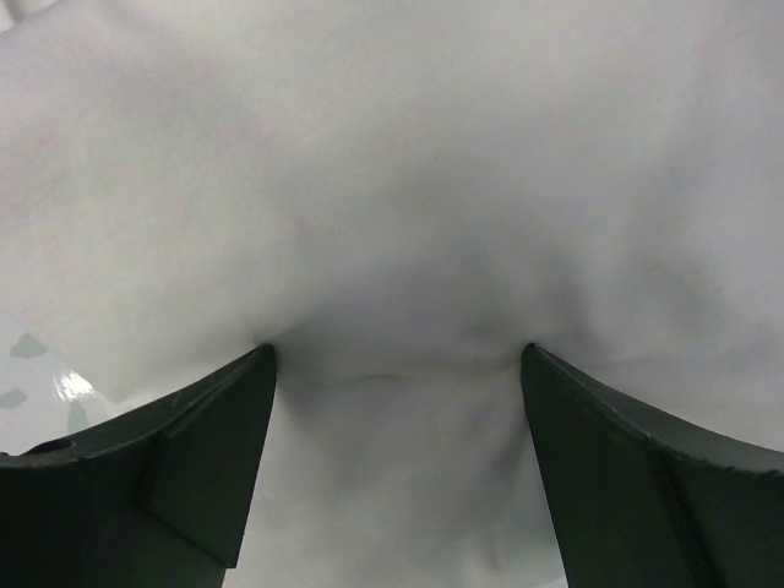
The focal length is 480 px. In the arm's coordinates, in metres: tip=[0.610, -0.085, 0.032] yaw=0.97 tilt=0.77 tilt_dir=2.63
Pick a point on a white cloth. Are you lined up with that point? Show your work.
White cloth: at (392, 184)
Where the gripper would land if lowered vertically: (398, 357)
Gap right in the image ≈ -0.001 m
Gap up in the image ≈ 0.053 m
Image right, in the arm's axes = (cos(yaw), sin(yaw)) = (cos(0.97), sin(0.97)) = (0.565, 0.825)
Image up, in the arm's axes = (-sin(yaw), cos(yaw)) = (-0.825, 0.565)
Move = gap right * image right + gap up * image up = -0.001 * (0.565, 0.825) + 0.053 * (-0.825, 0.565) = (-0.044, 0.029) m
Goal = tip + move = (0.610, -0.085) + (-0.044, 0.029) = (0.566, -0.056) m
Length of the move = sqrt((-0.044)^2 + 0.029^2) = 0.053 m
Lined up (within 0.02 m)? 0.053 >= 0.02, so no
